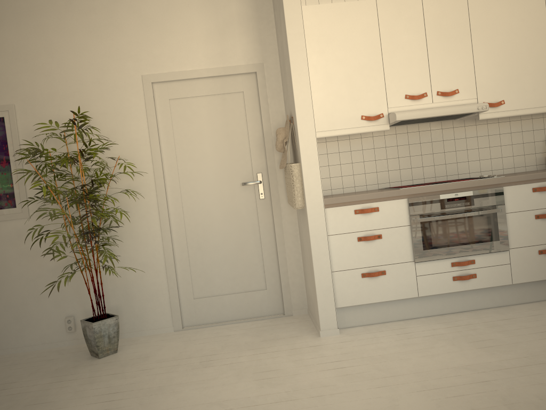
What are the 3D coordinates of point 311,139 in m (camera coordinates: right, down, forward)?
(0.26, -0.42, 3.18)

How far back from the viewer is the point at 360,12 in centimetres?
345

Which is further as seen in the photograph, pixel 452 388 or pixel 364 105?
pixel 364 105

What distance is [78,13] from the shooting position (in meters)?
3.64

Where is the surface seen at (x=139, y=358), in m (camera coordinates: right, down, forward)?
(-0.91, 1.07, 3.22)

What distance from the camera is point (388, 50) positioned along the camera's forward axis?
3475 millimetres

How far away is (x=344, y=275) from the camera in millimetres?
3271

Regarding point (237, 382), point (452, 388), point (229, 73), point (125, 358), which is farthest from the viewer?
point (229, 73)

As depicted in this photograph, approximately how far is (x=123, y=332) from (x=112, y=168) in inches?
50.9

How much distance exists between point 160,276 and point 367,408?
2.09 m

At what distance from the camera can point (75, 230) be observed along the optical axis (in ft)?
12.1

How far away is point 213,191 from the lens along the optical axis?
3787 millimetres

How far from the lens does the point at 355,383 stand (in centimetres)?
245

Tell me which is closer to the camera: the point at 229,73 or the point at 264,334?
the point at 264,334

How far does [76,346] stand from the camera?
3677mm

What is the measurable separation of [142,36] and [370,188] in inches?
85.2

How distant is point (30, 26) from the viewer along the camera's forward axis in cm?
362

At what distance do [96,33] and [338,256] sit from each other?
2.50 metres

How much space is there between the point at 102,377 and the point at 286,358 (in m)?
1.15

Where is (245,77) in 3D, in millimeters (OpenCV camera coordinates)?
(-219, -991, 3772)

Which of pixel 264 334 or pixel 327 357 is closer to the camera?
pixel 327 357

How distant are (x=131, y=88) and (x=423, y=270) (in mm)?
2573

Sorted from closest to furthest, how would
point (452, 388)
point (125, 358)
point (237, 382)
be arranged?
point (452, 388) < point (237, 382) < point (125, 358)
